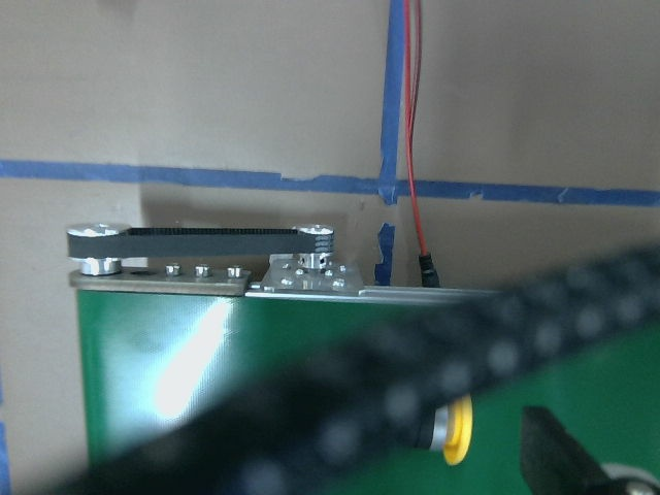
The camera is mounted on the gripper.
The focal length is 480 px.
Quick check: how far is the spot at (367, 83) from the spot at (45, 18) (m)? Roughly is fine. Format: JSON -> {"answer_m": 0.18}
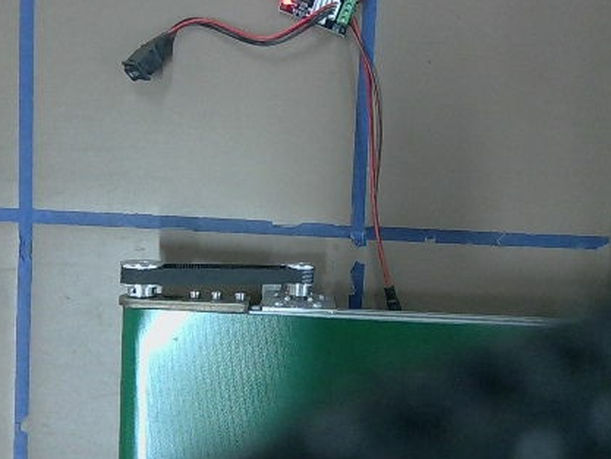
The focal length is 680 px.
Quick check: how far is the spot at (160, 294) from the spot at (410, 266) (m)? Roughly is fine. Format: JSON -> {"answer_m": 0.18}
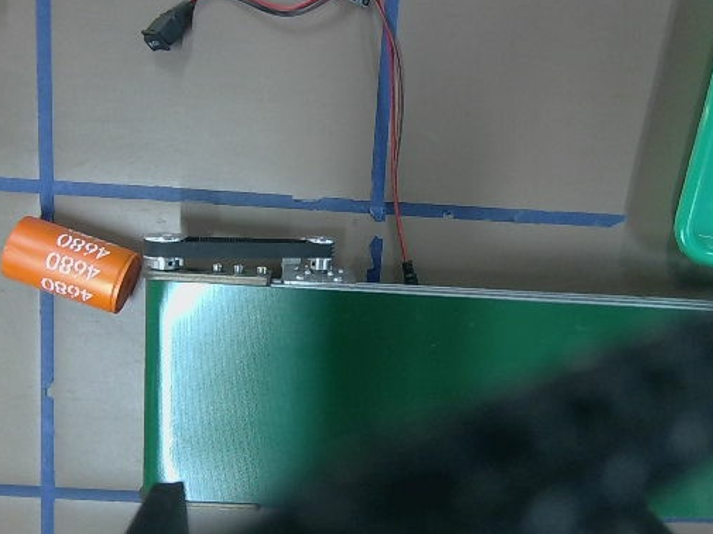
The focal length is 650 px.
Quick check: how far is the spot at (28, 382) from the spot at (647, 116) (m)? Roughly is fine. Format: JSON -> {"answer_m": 0.50}
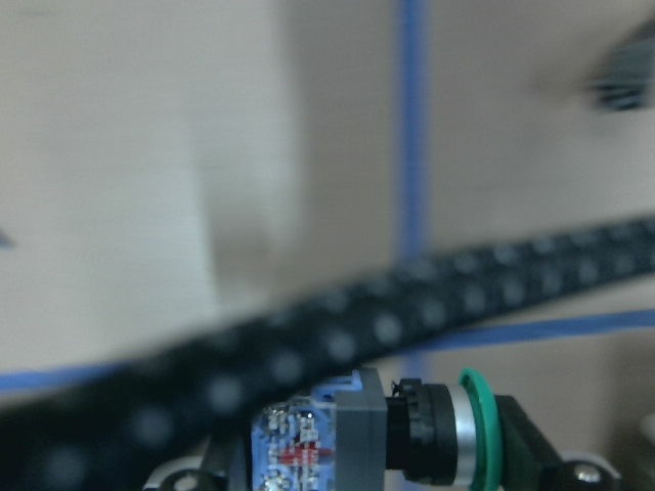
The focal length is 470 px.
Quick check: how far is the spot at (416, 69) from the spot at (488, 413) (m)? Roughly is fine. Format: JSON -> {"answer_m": 0.16}
